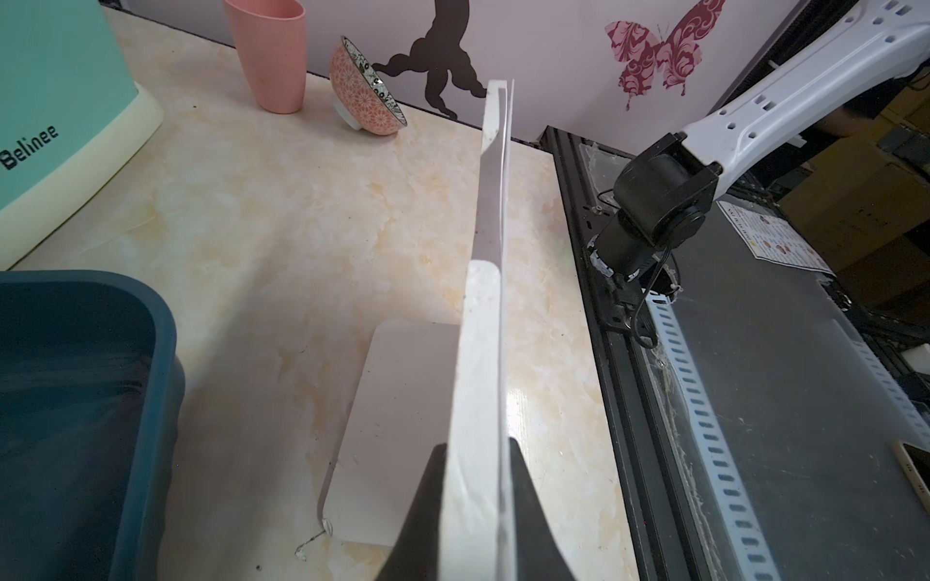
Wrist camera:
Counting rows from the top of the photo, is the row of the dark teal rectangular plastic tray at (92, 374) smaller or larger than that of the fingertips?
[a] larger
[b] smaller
[b] smaller
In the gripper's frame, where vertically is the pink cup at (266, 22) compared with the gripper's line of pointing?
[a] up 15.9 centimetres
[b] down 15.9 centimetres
[a] up 15.9 centimetres
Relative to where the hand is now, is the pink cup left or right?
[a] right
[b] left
[b] left
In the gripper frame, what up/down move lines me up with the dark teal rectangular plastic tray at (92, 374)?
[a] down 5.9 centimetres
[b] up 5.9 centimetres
[a] down 5.9 centimetres
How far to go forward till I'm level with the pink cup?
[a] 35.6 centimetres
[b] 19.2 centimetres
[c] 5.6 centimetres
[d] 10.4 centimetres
[a] 35.6 centimetres
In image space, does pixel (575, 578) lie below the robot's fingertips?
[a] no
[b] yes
[b] yes
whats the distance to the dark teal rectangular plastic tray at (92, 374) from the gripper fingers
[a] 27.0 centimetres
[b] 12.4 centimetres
[a] 27.0 centimetres
